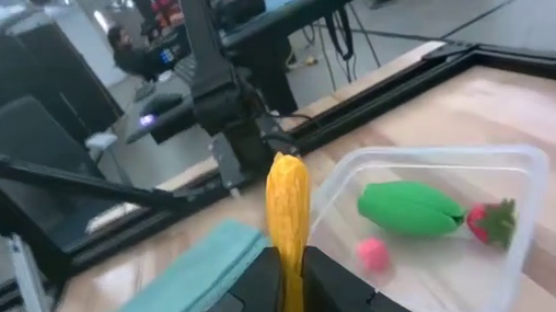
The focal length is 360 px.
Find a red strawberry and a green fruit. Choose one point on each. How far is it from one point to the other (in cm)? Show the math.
Red strawberry: at (489, 217), depth ≈ 27.9 cm
Green fruit: at (409, 208), depth ≈ 31.0 cm
Difference in the image plane ≈ 5.0 cm
Depth difference = 31.0 - 27.9 = 3.1 cm
Total distance = √(difference in the image plane² + depth difference²) = √(5.0² + 3.1²) = 5.9 cm
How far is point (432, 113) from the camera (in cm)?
48.9
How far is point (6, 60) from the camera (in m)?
3.52
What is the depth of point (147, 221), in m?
0.57
